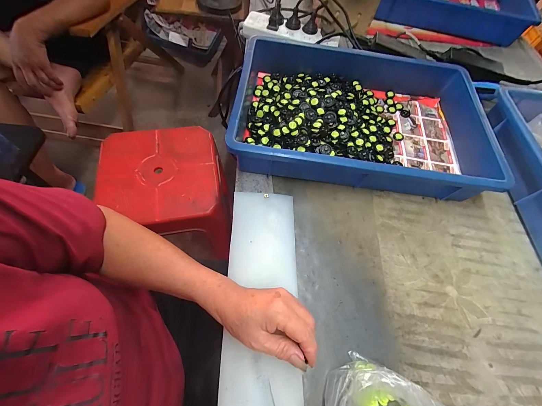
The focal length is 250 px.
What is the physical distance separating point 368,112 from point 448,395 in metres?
0.447

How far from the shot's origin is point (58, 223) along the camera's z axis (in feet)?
0.749

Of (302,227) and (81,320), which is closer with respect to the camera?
(81,320)

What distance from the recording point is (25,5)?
707 millimetres

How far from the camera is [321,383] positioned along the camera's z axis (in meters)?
0.290

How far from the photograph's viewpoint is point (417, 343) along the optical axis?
12.63 inches

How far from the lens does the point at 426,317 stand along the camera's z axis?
0.337 m

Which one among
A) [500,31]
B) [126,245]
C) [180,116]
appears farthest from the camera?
[180,116]

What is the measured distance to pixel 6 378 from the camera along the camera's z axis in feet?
0.519

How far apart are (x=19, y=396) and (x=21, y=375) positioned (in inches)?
0.60

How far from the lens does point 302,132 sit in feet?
1.342

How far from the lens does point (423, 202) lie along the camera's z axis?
0.422 meters

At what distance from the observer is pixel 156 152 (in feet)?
1.995

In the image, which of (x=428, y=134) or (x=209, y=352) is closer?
(x=209, y=352)

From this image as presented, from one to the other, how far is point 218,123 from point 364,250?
3.686 ft

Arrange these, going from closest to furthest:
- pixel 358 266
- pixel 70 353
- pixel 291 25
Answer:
pixel 70 353, pixel 358 266, pixel 291 25

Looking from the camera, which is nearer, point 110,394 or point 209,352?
point 110,394

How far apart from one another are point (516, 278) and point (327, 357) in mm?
319

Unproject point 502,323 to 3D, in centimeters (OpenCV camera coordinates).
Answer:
(32.1, 16.8, 34.2)

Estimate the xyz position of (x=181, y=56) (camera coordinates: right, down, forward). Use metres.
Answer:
(-0.496, -0.805, 1.358)

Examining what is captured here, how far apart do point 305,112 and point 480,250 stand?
358mm

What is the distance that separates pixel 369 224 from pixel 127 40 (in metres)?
1.103

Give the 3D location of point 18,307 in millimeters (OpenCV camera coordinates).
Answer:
(-183, 76, 178)
